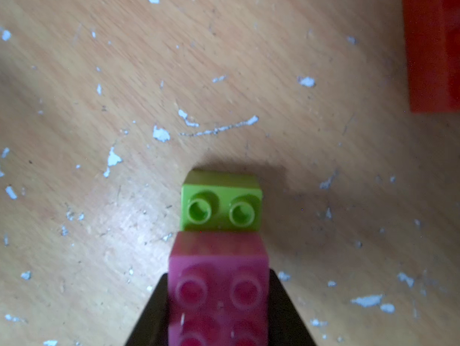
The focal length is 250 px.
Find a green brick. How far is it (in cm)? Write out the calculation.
Position in the image: (221, 197)
Edge pixels: (181, 200), (261, 201)
Span in pixels = √((261 - 181)² + (201 - 200)²) = 80 px
Actual span ≈ 3.0 cm
Distance from the camera = focal length · actual span / span in pixels = 250 · 3.0 / 80 = 9.4 cm
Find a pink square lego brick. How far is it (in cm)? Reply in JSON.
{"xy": [218, 277], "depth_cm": 7.6}
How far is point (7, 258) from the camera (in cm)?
12.7
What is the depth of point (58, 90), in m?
0.118
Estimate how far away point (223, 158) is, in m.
0.118
